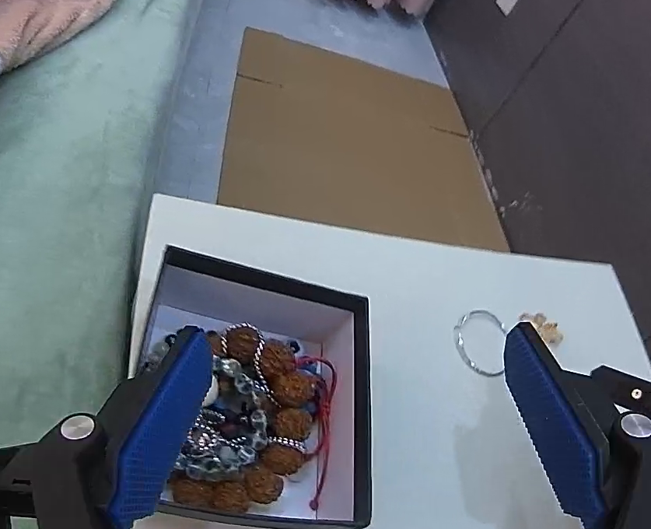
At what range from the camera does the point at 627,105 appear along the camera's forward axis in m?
0.798

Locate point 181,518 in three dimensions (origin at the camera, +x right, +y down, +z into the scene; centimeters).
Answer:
(-7.1, 12.6, 20.4)

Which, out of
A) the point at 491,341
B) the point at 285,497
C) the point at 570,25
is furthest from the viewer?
the point at 570,25

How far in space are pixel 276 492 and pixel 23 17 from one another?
0.381m

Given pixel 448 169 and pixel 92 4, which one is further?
pixel 448 169

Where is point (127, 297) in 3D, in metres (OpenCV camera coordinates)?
(-0.120, 0.022, 0.274)

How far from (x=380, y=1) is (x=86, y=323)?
5.223 feet

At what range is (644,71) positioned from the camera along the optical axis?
0.749m

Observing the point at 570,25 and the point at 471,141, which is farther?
the point at 471,141

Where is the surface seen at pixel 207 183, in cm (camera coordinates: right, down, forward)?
(-23.0, -15.3, 89.9)

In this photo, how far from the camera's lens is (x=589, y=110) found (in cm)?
89.4

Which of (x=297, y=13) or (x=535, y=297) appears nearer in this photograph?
(x=535, y=297)

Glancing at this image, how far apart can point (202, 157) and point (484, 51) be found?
915 mm

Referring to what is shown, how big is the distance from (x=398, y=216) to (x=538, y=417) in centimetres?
96.5

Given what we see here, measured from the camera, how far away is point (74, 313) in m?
0.243

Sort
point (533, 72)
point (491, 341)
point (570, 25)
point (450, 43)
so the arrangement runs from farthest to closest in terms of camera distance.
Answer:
1. point (450, 43)
2. point (533, 72)
3. point (570, 25)
4. point (491, 341)

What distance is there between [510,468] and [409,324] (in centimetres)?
12.4

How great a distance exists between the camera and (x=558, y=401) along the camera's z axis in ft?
0.271

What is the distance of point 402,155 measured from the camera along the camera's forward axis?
1.161 meters

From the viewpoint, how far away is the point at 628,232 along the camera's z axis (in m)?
0.789

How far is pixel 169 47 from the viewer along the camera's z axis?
0.410 m

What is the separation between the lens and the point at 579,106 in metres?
0.927

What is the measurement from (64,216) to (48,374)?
102 millimetres
